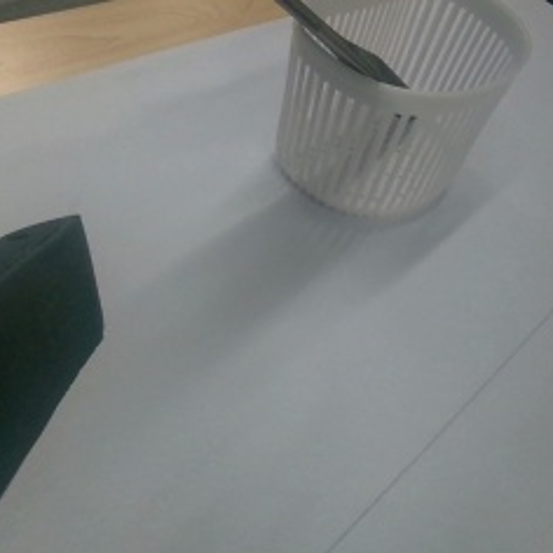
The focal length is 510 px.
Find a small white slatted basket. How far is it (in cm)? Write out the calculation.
Position in the image: (376, 139)
Opposite edges: (282, 108), (493, 108)
Span in pixels = 493 - 282 = 211 px
Actual span ~ 10.9 cm
Distance = focal length * actual span / span in pixels = 510 * 10.9 / 211 = 26.3 cm
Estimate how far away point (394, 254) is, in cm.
29.1
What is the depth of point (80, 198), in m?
0.265
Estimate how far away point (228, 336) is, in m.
0.239
